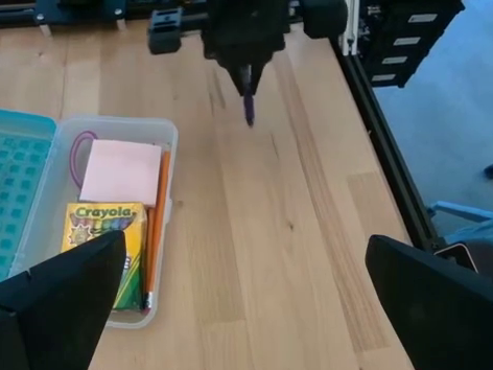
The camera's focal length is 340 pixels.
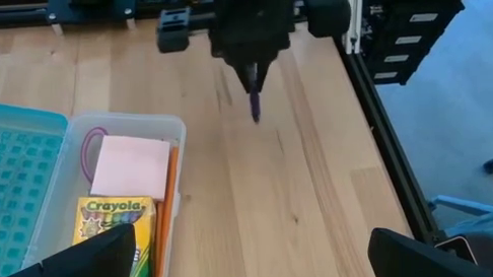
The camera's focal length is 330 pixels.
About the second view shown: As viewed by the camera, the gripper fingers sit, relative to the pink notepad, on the right.
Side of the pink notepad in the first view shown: left.
